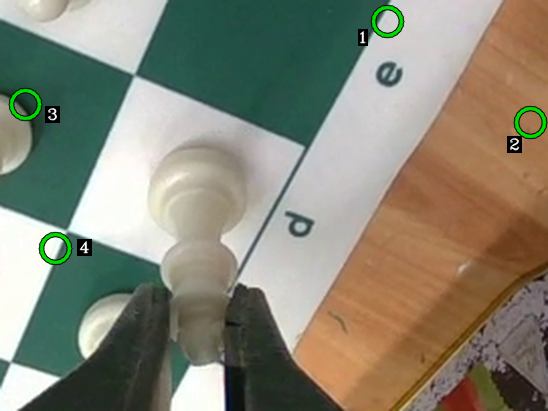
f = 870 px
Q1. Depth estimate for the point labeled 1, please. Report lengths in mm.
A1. Roughly 163 millimeters.

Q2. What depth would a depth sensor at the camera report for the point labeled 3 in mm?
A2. Roughly 164 millimeters.

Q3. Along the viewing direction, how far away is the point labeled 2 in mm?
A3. Roughly 178 millimeters.

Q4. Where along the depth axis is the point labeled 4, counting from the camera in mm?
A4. Roughly 180 millimeters.

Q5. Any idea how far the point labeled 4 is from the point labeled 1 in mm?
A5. Roughly 81 millimeters.

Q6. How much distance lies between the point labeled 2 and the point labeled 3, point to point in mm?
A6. Roughly 100 millimeters.

